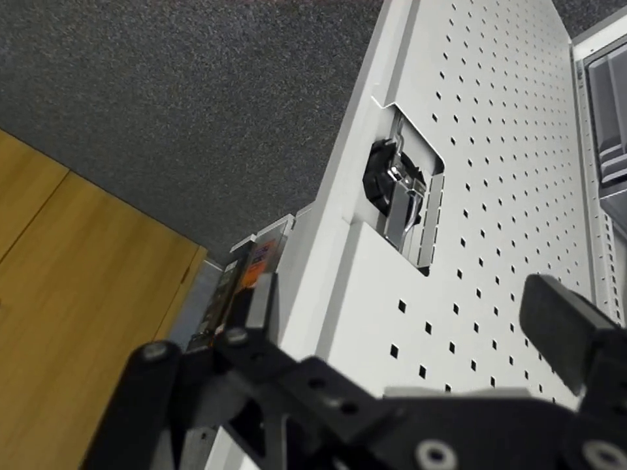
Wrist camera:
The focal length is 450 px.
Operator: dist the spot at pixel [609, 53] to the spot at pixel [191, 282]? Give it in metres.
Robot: 2.25
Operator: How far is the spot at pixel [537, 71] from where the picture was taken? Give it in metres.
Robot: 0.86
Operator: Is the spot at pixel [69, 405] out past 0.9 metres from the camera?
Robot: Yes.
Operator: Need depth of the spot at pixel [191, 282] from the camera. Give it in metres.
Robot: 2.66
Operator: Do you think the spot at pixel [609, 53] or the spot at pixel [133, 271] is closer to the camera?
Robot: spot at pixel [609, 53]
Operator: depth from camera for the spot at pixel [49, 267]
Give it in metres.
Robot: 2.23
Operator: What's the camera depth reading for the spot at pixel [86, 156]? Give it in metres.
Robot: 2.28
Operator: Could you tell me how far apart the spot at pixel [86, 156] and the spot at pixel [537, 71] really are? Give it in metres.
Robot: 2.14
